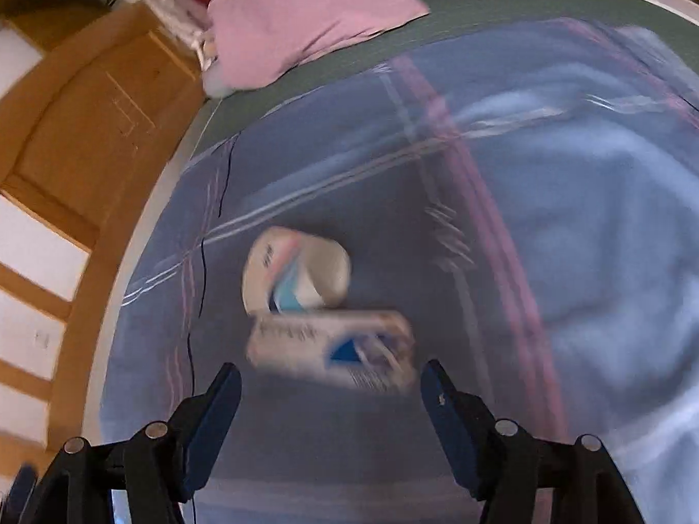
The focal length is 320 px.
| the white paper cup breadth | 0.071 m |
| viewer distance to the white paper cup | 0.256 m |
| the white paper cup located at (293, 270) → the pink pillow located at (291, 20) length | 0.646 m |
